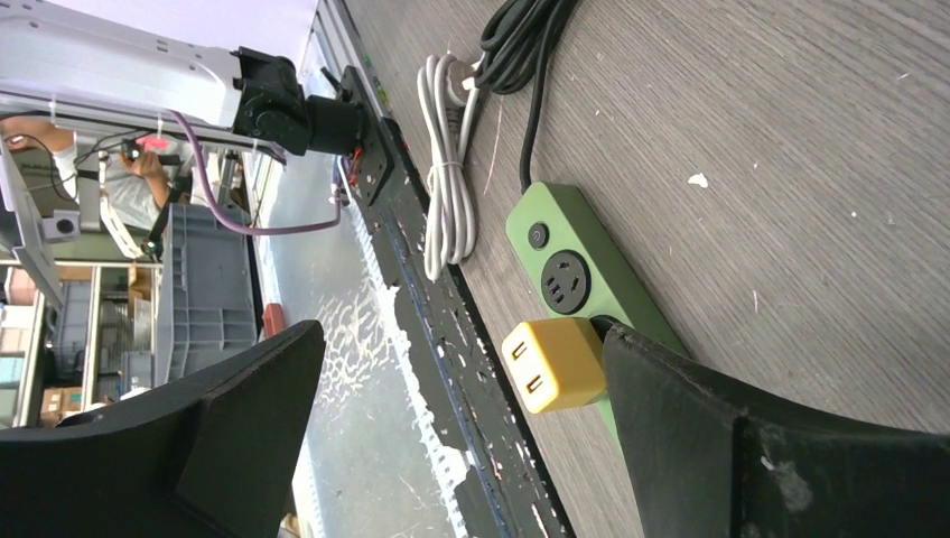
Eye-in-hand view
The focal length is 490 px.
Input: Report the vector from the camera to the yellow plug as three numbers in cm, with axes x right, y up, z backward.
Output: (3.9, -3.3, -22.5)
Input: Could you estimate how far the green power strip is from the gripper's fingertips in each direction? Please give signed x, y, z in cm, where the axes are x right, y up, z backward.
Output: (6.7, 1.2, -10.9)
